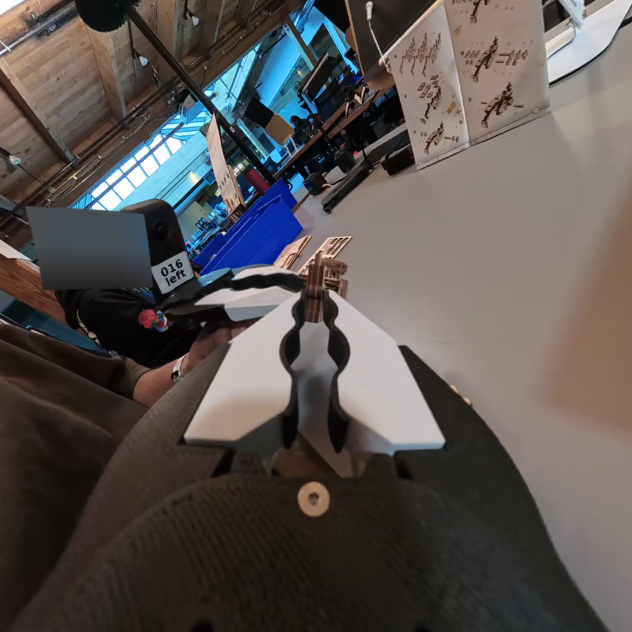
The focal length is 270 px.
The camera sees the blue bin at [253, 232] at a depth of 25.9 inches.
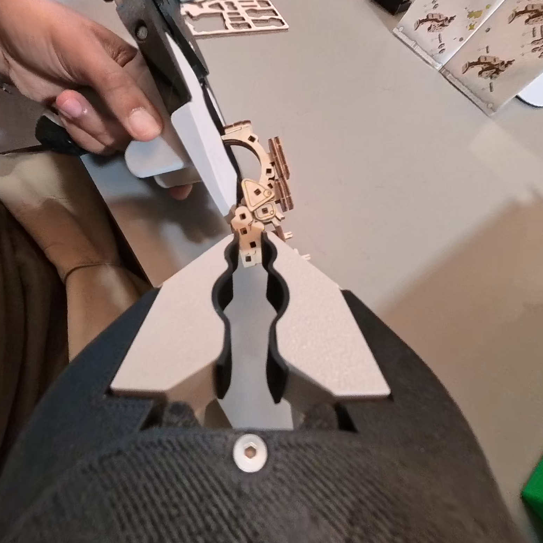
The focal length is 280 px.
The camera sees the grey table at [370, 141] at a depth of 11.5 inches.
